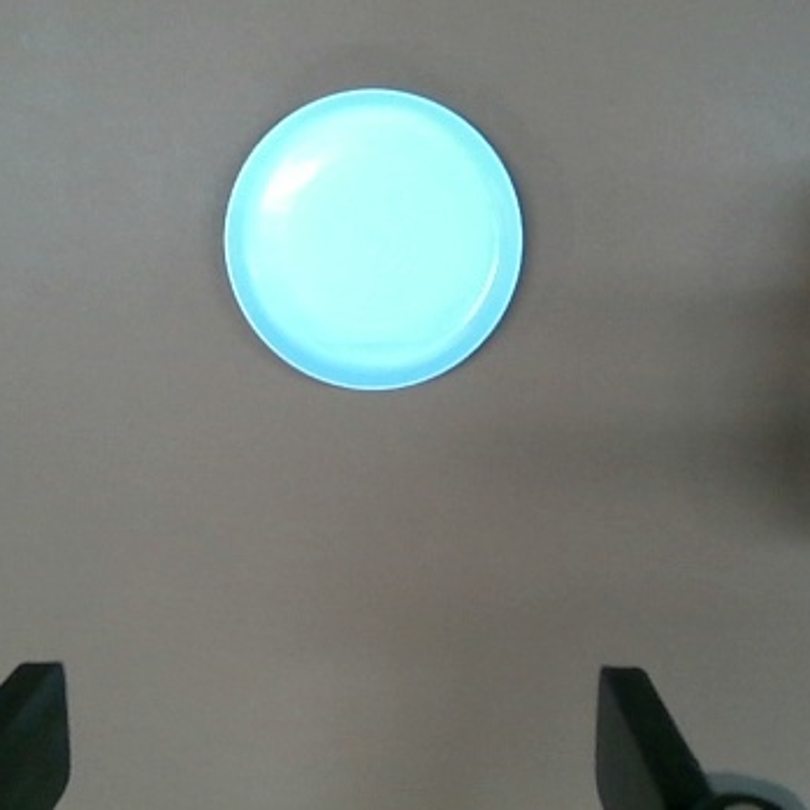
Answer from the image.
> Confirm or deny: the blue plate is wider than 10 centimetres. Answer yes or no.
Yes.
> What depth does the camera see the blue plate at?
~56.6 centimetres.
